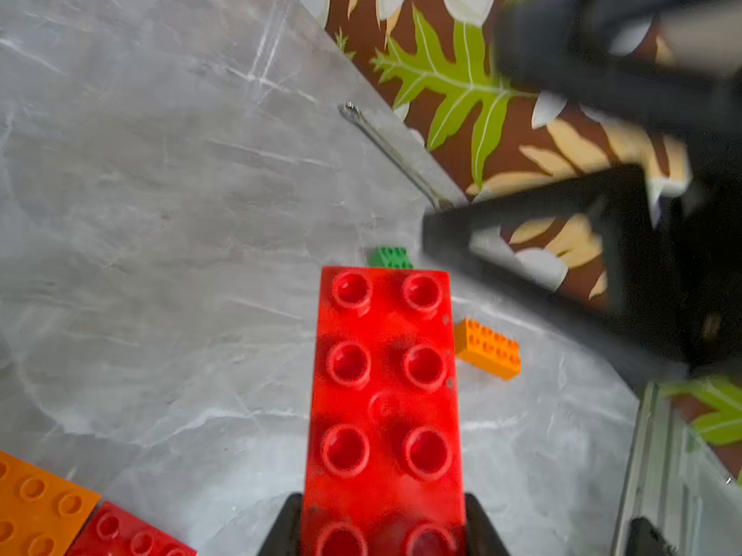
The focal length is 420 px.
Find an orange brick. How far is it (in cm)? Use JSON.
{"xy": [17, 513], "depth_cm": 17.4}
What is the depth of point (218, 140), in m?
0.367
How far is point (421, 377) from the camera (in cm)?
9.0
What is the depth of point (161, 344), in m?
0.256
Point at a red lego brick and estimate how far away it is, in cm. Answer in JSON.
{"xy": [383, 500], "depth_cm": 8.0}
